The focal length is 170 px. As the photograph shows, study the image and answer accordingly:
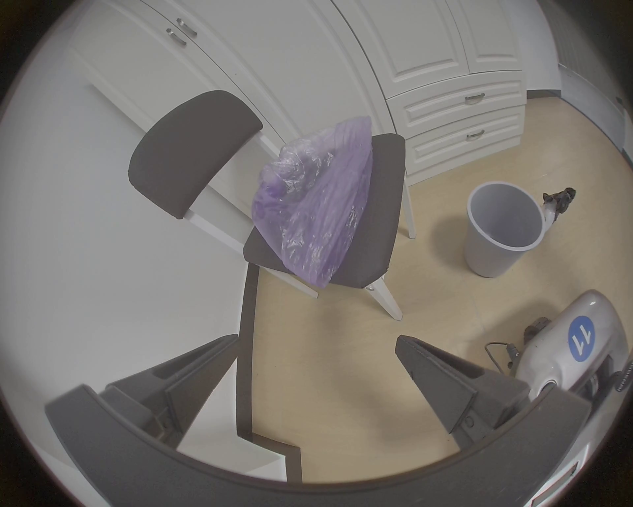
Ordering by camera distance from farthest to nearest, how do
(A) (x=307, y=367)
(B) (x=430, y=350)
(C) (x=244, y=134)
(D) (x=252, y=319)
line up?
(D) (x=252, y=319)
(A) (x=307, y=367)
(C) (x=244, y=134)
(B) (x=430, y=350)

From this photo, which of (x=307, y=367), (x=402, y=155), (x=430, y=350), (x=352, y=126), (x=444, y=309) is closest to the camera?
(x=430, y=350)

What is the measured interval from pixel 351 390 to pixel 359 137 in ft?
2.462

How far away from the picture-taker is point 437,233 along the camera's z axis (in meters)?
0.592

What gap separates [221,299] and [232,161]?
64.5 cm

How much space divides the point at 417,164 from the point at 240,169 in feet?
2.560

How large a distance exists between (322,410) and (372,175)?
0.767 m

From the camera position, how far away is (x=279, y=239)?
0.816 ft

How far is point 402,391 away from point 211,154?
86.9 cm

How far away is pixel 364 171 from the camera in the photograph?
26.1cm

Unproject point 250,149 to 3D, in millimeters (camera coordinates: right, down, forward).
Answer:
(-252, -400, 567)

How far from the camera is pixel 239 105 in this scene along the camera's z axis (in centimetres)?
37.3

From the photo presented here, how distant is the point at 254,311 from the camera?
0.926 m

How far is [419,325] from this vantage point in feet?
1.608

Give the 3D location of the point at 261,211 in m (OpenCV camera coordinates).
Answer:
(-0.094, -0.074, 0.281)

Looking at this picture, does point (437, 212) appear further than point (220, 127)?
Yes

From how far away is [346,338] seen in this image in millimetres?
605

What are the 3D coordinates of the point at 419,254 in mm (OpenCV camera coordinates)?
(399, 1, 599)

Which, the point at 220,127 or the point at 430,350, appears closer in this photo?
the point at 430,350

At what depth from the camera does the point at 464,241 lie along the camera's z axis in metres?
0.518

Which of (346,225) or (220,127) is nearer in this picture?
(346,225)

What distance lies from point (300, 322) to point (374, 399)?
43.7 centimetres

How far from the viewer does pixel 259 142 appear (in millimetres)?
479
